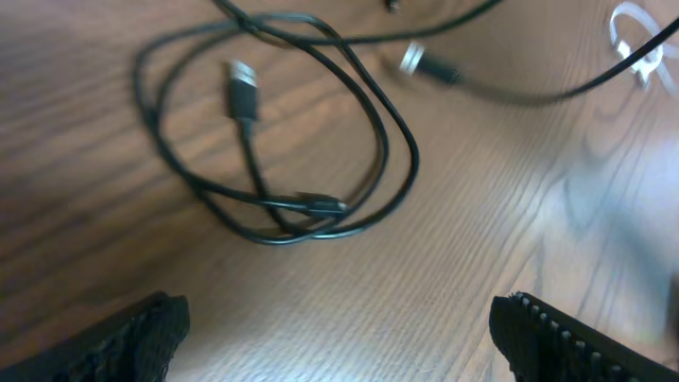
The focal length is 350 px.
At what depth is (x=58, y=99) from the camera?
15.6 cm

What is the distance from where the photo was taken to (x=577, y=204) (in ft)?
1.041

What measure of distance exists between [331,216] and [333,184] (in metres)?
0.021

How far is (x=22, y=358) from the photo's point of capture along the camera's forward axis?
4.93 inches

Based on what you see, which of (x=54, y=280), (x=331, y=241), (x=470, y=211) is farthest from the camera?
(x=470, y=211)

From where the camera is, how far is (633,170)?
0.389 metres

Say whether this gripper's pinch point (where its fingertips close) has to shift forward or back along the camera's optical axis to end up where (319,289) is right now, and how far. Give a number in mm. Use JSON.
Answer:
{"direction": "forward", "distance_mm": 88}

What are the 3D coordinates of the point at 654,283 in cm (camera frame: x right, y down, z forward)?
(30.7, 9.1, 33.6)

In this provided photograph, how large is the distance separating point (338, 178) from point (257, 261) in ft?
0.228

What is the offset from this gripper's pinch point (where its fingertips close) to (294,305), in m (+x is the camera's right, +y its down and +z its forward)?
(-0.023, 0.024, 0.080)

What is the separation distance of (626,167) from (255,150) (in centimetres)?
41.6

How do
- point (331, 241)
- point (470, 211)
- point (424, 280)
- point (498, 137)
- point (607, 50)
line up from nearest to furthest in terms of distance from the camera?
point (331, 241) < point (424, 280) < point (470, 211) < point (498, 137) < point (607, 50)

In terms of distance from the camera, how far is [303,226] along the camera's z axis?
190 mm

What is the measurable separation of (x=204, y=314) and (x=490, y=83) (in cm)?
29.7

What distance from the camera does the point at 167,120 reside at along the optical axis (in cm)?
17.4

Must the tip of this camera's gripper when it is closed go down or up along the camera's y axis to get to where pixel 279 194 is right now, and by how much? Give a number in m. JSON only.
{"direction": "up", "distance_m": 0.032}

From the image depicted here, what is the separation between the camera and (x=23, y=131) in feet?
0.479

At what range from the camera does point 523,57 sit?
1.163ft

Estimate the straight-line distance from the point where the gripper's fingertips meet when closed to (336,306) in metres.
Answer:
0.093

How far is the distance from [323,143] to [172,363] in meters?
0.136

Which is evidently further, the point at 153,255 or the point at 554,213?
the point at 554,213

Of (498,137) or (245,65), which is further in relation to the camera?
(498,137)

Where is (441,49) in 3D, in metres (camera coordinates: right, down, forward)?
(0.086, -0.123, 0.296)

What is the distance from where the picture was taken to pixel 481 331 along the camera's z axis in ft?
0.728

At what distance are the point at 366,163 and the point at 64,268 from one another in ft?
0.528

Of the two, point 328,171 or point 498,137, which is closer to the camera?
point 328,171

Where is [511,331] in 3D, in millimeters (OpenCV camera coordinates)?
(46, 38, 94)
